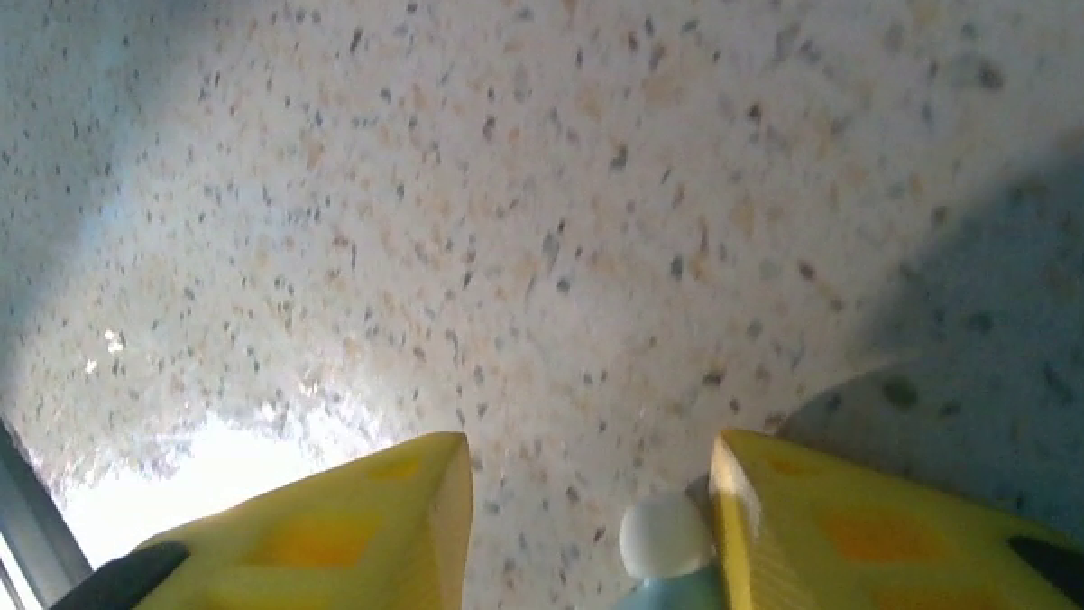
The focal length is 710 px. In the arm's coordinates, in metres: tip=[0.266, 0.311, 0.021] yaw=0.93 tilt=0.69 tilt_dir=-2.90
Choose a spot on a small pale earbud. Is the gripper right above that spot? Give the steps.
Small pale earbud: pixel (664, 544)
Spot straight below the gripper: (629, 442)
Gap right in the image ≈ 0.008 m
Gap up in the image ≈ -0.012 m
Image right, in the arm's axes = (cos(yaw), sin(yaw)) = (cos(0.93), sin(0.93)) = (0.598, 0.802)
Image up, in the arm's axes = (-sin(yaw), cos(yaw)) = (-0.802, 0.598)
Move = gap right × image right + gap up × image up = 0.008 × (0.598, 0.802) + (-0.012) × (-0.802, 0.598) = (0.014, -0.001) m
Target = tip + move = (0.266, 0.311) + (0.014, -0.001) = (0.280, 0.310) m
Distance to move = √(0.014² + (-0.001)²) = 0.014 m
Lined up (within 0.02 m)? 0.014 < 0.02, so yes
